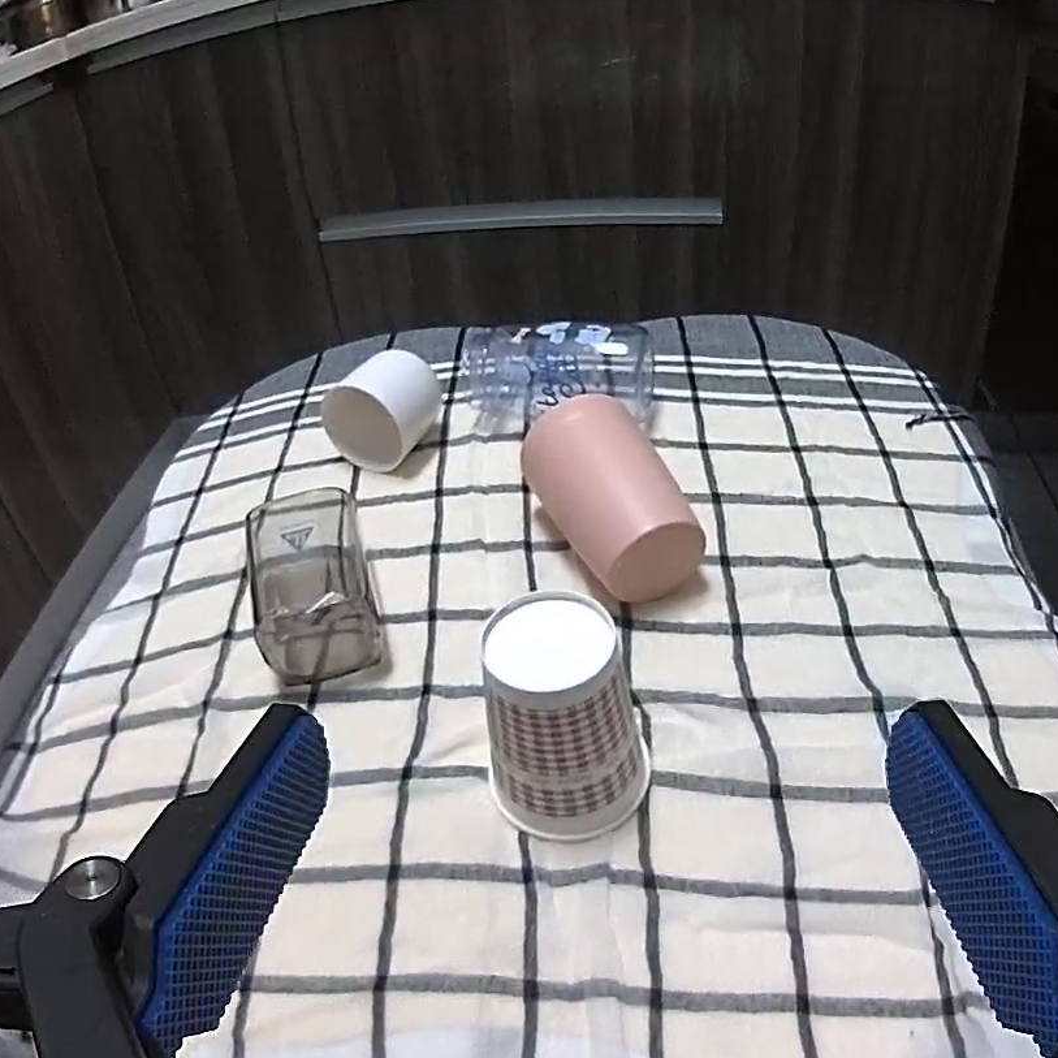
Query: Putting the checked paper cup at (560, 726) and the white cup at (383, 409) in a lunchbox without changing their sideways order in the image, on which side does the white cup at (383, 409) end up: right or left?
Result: Left
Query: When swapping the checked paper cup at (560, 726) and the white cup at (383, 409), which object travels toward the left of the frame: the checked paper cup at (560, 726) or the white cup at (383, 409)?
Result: The checked paper cup
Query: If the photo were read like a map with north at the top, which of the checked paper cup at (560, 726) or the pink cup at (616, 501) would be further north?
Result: The pink cup
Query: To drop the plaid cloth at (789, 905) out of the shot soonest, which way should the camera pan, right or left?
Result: Left
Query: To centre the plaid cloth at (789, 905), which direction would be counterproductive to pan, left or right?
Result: Left
